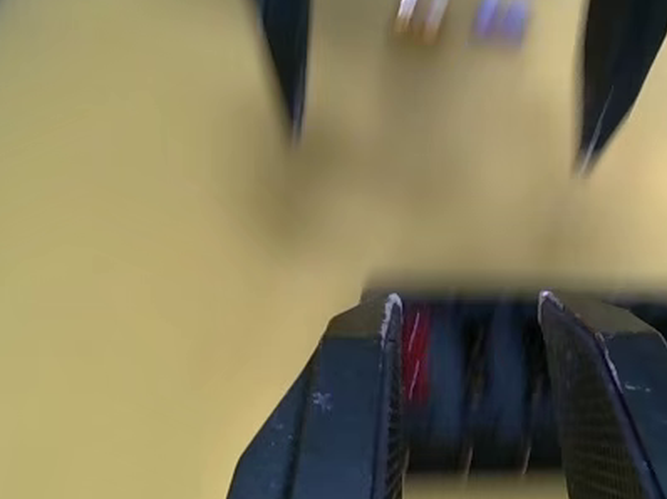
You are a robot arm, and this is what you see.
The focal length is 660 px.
Which is farther away in this picture, pixel (x=307, y=494) or pixel (x=468, y=429)?
Answer:
Pixel (x=468, y=429).
Which is farther away in this picture, pixel (x=334, y=282) or pixel (x=257, y=10)?
Answer:
Pixel (x=334, y=282).
Which is farther away in this picture, pixel (x=547, y=236) or pixel (x=661, y=2)?
Answer:
Pixel (x=547, y=236).
Measure pixel (x=468, y=429) to pixel (x=547, y=236), straight line. Answer in millimetres.
Answer:
83 millimetres.
Find the distance between pixel (x=304, y=478) and the camera. Answer in millimetres.
Answer:
61 millimetres.
Estimate the distance that separates pixel (x=257, y=10) and pixel (x=304, y=478). Answer in millimetres.
Answer:
118 millimetres.
